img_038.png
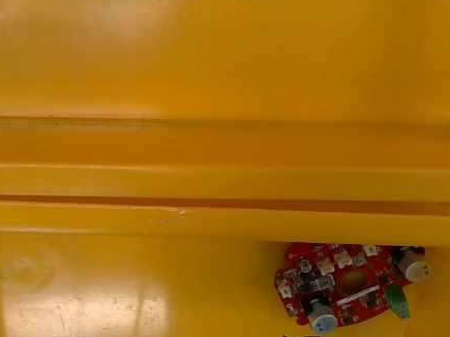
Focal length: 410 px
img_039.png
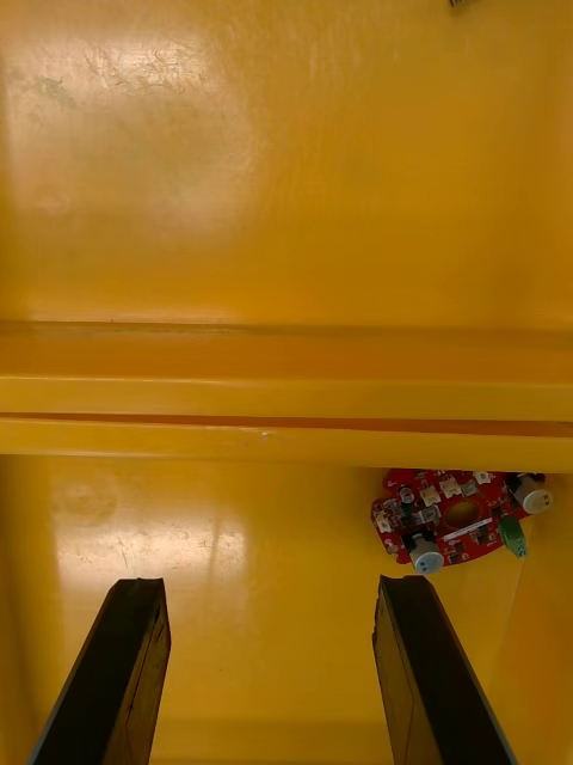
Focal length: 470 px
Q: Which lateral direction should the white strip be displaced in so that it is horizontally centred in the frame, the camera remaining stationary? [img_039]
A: Left
